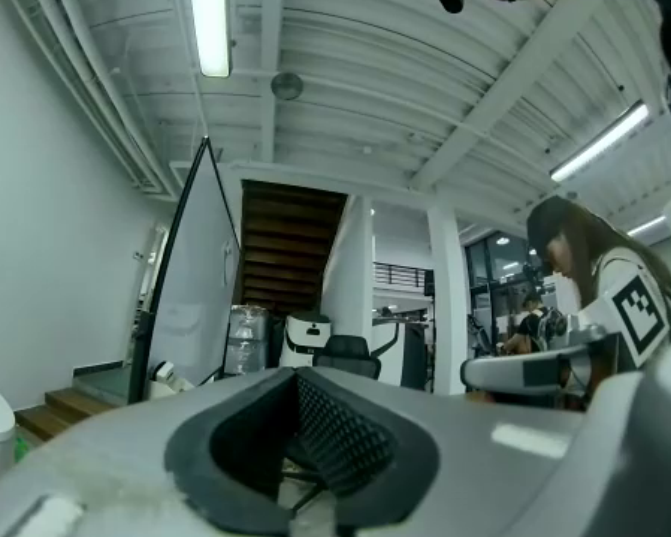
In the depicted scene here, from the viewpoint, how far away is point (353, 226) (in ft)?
8.526

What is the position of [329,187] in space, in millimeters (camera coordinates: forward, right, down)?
(2264, -44, -836)

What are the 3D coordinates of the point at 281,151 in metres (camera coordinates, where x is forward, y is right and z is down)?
(2.036, -0.505, -1.174)

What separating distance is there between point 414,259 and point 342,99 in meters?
3.456

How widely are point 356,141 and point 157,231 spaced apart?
2922 millimetres

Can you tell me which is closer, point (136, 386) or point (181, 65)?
point (136, 386)

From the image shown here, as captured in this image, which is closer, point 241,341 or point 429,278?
point 241,341

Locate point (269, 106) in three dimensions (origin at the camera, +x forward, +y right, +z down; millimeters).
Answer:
(1383, -442, -1205)

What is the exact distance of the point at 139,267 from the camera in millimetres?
2297

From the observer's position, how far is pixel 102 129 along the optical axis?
1077 millimetres

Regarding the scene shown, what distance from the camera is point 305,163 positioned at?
2088 mm

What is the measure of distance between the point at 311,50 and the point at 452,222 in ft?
7.039

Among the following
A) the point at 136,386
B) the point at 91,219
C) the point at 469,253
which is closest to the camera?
the point at 136,386

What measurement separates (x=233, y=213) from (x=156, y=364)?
8.943ft

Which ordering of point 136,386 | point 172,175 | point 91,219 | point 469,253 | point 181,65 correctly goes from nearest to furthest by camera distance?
point 136,386 → point 181,65 → point 91,219 → point 172,175 → point 469,253

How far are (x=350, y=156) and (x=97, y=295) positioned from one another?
10.019ft

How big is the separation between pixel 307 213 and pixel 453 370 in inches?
90.33

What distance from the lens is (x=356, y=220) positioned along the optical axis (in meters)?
2.547

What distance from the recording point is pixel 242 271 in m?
3.053

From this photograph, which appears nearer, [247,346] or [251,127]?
[251,127]

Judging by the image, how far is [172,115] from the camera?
146.6 centimetres

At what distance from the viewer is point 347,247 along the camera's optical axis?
8.868ft

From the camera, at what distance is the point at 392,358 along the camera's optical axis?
7.653 ft
